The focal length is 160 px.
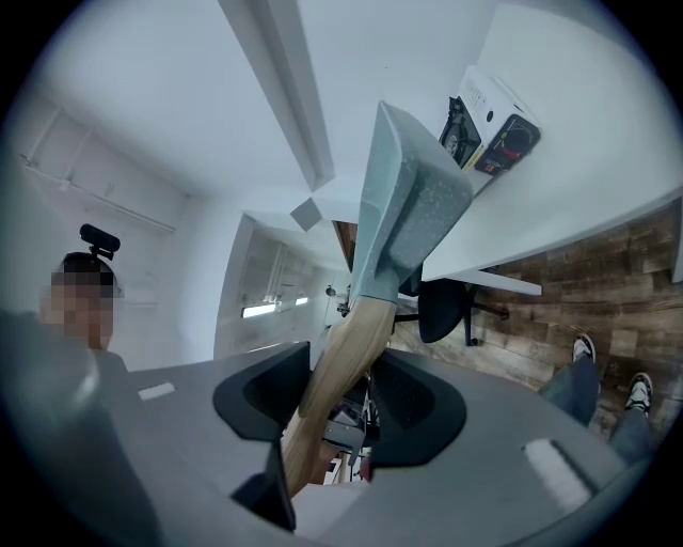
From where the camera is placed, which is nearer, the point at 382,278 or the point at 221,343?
the point at 382,278

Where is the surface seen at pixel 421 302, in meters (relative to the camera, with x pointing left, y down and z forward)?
(-0.654, 0.282, 1.263)

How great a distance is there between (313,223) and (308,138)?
2.507 feet

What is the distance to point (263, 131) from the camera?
0.564 m

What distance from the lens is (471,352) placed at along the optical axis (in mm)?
1014

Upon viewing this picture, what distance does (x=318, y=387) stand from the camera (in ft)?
0.239

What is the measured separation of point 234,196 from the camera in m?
1.247

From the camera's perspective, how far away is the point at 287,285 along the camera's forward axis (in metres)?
4.219

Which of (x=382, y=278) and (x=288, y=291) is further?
(x=288, y=291)

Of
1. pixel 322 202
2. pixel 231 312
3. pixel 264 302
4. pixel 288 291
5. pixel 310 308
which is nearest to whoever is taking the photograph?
pixel 322 202

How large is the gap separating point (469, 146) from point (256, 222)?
5.559 feet

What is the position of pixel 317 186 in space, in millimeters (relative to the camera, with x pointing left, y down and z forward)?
(190, -613, 1109)

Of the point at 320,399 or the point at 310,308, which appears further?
the point at 310,308

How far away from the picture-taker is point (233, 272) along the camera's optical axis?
1288mm

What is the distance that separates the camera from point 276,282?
3452 mm

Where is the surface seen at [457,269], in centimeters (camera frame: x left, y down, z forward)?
(-30.4, 0.1, 37.8)

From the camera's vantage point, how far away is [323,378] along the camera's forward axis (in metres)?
0.073

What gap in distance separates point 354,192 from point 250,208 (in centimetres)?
84.8

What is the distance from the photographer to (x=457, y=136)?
0.258 metres

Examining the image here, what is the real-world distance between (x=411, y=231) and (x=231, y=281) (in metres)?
1.602

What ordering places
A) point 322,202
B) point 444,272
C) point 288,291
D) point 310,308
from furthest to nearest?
point 310,308 → point 288,291 → point 322,202 → point 444,272

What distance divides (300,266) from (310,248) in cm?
174.2

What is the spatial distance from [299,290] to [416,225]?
527.5 centimetres
